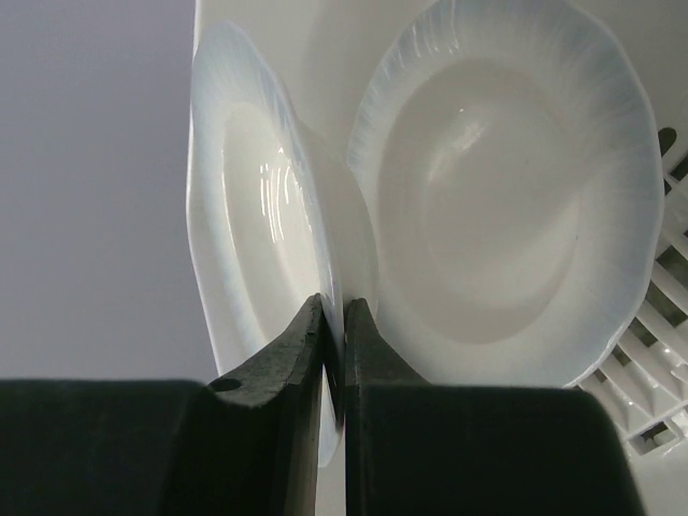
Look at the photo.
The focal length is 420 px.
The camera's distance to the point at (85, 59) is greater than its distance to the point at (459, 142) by 1.9 inches.
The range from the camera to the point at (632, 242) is 6.4 inches.
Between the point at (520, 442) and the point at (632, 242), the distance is 6.5 inches.
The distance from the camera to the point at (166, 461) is 1.2 inches.
